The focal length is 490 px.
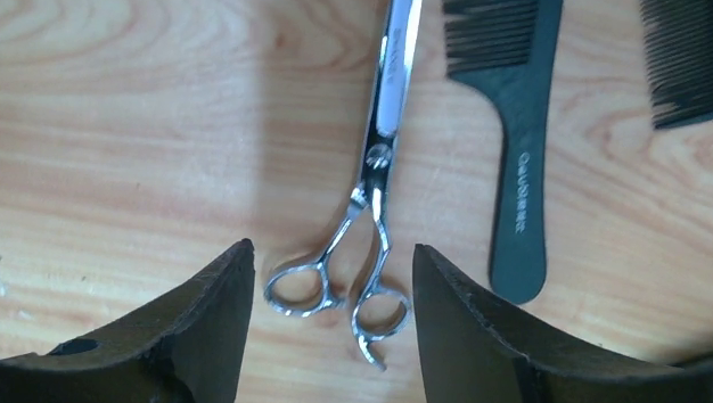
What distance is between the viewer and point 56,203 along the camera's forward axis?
6.79 inches

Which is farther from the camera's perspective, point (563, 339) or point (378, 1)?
point (378, 1)

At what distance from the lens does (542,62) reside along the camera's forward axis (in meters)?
0.152

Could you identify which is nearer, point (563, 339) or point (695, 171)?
point (563, 339)

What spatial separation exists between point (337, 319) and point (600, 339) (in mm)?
110

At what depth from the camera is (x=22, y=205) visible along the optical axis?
0.566 feet

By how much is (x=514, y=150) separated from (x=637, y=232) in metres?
0.061

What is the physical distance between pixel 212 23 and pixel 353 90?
0.155 feet

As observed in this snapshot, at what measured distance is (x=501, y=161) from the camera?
0.168 m

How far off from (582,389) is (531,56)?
124 millimetres

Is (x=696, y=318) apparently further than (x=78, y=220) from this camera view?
Yes

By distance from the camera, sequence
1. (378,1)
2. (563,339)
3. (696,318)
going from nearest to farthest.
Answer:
(563,339) → (378,1) → (696,318)

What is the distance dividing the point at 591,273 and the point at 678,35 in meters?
0.088

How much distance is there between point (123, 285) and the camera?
190 millimetres

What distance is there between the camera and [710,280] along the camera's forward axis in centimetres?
19.4

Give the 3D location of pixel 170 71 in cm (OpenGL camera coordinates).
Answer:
(-5.8, 4.1, -15.1)

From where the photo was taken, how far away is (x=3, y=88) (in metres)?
0.152

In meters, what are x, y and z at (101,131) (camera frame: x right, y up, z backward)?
(-0.085, 0.023, -0.160)

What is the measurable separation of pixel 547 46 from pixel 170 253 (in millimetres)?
148

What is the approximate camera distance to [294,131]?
0.532ft

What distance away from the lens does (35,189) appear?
17.0 centimetres

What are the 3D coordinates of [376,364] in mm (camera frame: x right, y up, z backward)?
(8, -69, -210)

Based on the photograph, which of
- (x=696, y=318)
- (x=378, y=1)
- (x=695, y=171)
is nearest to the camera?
(x=378, y=1)
